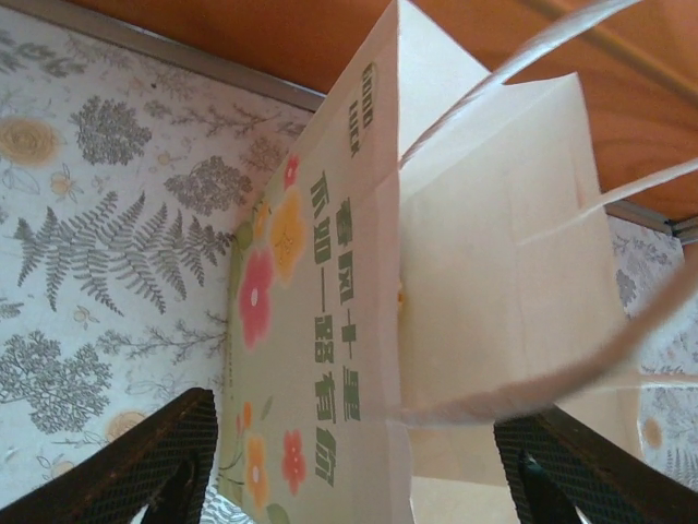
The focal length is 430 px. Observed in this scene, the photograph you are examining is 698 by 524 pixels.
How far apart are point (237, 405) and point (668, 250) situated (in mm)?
787

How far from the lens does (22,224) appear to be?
0.303 m

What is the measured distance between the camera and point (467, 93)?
17.5 centimetres

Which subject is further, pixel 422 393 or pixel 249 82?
pixel 249 82

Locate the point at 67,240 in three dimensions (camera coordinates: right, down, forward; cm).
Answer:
(-21.0, -1.5, 31.4)

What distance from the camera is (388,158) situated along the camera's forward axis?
0.139 meters

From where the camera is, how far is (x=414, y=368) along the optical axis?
28.2 cm

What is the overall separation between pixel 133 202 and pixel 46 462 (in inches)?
7.59

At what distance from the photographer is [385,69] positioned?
15.1cm

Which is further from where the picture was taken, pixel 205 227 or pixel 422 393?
pixel 205 227

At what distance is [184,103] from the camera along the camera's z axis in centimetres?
38.7

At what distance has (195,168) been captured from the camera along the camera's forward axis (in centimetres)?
37.6

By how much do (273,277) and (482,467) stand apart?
0.487ft

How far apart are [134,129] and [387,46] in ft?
0.946

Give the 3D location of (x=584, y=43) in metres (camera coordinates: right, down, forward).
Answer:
(0.238, -0.221, 0.427)

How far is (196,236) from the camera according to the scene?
1.182 ft

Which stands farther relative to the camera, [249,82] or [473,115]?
[249,82]

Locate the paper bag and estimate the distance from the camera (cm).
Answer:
(491, 273), 22.9 cm
